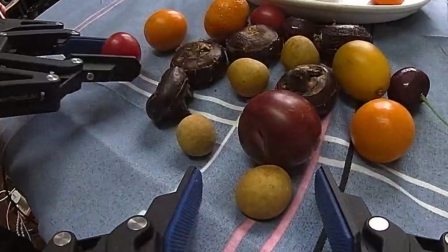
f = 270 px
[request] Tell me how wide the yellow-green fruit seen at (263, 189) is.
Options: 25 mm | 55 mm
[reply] 25 mm
